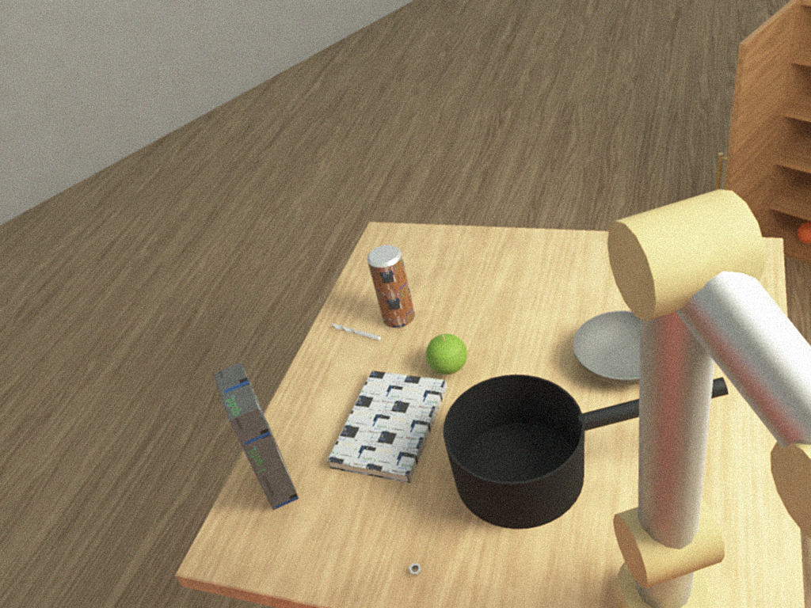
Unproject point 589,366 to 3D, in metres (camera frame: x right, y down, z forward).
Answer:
(0.260, 0.089, 1.112)

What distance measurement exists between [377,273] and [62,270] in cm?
200.4

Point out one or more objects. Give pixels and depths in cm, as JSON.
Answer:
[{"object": "can", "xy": [391, 286], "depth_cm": 119.9}]

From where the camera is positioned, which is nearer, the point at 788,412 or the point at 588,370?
the point at 788,412

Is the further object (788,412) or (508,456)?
(508,456)

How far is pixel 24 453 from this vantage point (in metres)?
2.15

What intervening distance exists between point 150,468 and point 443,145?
1.63 metres

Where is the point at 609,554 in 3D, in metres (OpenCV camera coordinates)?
(0.235, 0.289, 0.908)

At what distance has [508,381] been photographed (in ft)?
3.34

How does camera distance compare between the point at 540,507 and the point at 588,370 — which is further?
the point at 588,370

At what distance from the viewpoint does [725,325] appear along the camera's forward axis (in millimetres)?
524

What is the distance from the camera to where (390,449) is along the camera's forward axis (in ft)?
3.48

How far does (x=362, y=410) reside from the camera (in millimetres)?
1121

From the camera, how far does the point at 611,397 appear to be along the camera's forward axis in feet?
3.55

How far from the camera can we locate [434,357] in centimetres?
113.5

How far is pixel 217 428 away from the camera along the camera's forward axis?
209.3 centimetres

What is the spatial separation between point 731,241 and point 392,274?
2.317ft

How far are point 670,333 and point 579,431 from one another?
1.398ft
